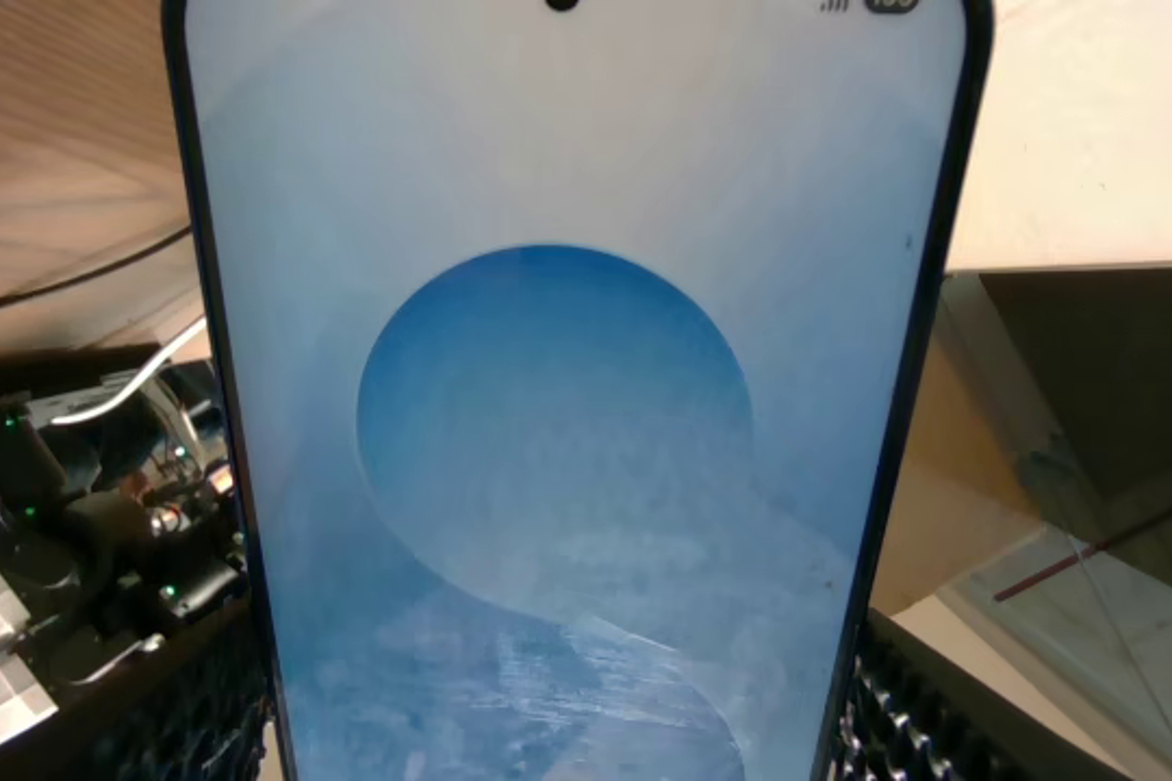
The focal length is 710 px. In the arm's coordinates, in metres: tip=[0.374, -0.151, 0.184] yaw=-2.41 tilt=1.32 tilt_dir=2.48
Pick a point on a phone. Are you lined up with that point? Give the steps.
Phone: pixel (554, 434)
Spot straight below the gripper: (551, 641)
Error right in the picture ≈ 0.018 m
Error up in the picture ≈ 0.015 m
Picture right, in the arm's axes = (cos(yaw), sin(yaw)) = (cos(-2.41), sin(-2.41)) = (-0.744, -0.668)
Picture up, in the arm's axes = (-sin(yaw), cos(yaw)) = (0.668, -0.744)
Move = error right × picture right + error up × picture up = 0.018 × (-0.744, -0.668) + 0.015 × (0.668, -0.744) = (-0.003, -0.023) m
New position = tip + move = (0.374, -0.151) + (-0.003, -0.023) = (0.371, -0.174) m
Distance to move = √((-0.003)² + (-0.023)²) = 0.023 m
Lined up (within 0.02 m)? 0.023 ≥ 0.02, so no
